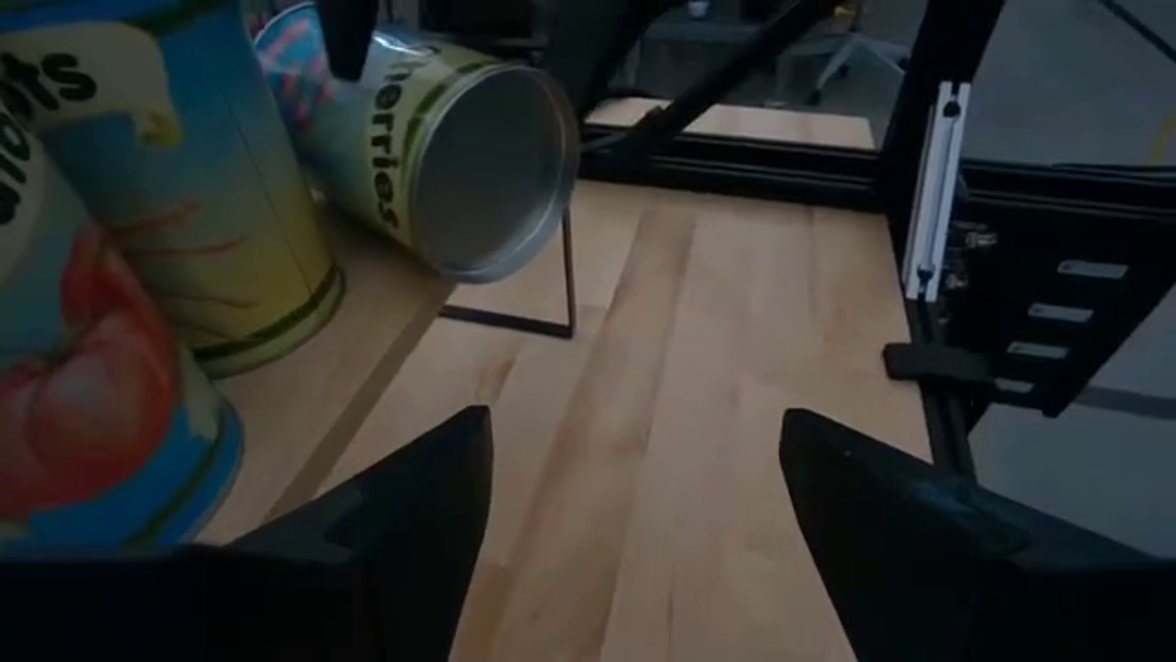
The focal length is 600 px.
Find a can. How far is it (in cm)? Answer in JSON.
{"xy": [438, 144], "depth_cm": 16.3}
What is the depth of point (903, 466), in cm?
8.1
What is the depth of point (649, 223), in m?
0.484
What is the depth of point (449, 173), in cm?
17.3
